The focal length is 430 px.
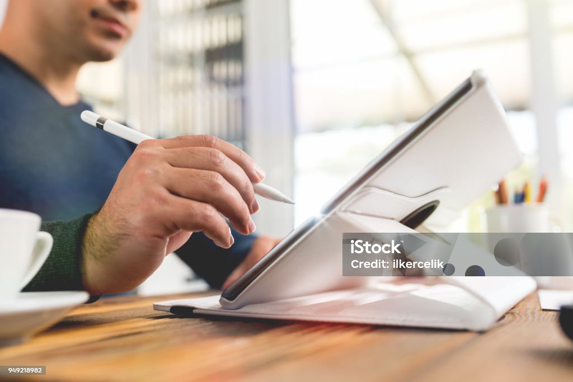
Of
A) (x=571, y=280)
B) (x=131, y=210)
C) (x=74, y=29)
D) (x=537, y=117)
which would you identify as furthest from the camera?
(x=537, y=117)

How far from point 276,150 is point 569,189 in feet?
3.44

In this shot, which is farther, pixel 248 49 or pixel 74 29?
pixel 248 49

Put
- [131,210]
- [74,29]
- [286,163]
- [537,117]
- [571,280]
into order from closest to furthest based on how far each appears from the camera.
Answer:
[131,210] → [571,280] → [74,29] → [537,117] → [286,163]

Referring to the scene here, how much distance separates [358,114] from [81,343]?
69.8 inches

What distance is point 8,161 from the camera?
0.97m

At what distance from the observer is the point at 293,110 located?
73.4 inches

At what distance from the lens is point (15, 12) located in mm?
1144

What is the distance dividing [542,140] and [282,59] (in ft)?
3.38

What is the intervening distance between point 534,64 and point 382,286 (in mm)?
1199

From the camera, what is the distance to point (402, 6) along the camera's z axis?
5.85 feet

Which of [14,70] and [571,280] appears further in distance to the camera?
[14,70]

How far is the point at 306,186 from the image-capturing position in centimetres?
191

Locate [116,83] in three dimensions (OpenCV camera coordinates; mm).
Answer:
(-819, -519, 2082)

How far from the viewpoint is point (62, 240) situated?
443mm

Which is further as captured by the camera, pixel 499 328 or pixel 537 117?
pixel 537 117

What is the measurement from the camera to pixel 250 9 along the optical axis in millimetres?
1895

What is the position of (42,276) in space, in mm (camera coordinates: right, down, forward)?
(-244, 85, 433)

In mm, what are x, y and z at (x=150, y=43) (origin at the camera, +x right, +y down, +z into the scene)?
(-675, -732, 2154)

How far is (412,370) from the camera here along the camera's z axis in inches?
8.1

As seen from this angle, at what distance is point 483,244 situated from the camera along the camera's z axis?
98cm

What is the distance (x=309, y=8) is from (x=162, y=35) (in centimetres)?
77

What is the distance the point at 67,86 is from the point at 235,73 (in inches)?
37.9
